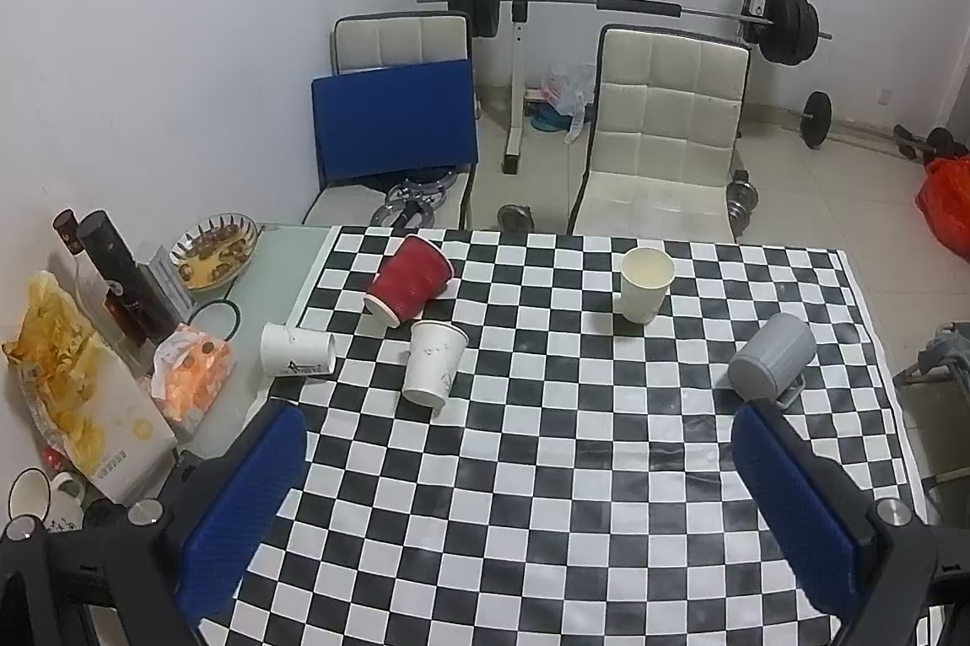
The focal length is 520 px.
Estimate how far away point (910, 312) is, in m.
1.591
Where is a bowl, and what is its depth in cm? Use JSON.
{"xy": [216, 250], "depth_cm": 79.6}
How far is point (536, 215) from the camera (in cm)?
197.3
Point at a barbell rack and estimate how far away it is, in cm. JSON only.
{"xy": [632, 8], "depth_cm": 189.2}
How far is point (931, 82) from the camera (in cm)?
219.3
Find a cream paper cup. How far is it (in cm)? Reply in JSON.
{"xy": [644, 283], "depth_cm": 65.1}
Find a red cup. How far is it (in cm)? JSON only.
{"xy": [410, 277], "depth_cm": 68.8}
